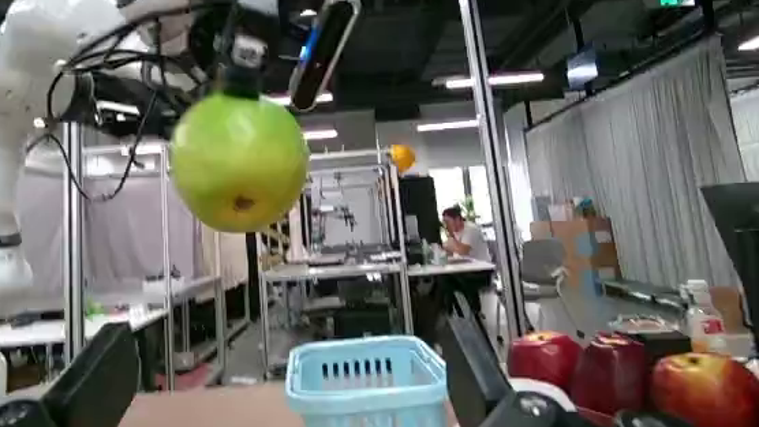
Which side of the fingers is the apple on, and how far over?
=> 4.3 centimetres left
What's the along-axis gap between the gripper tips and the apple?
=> 17.5 centimetres
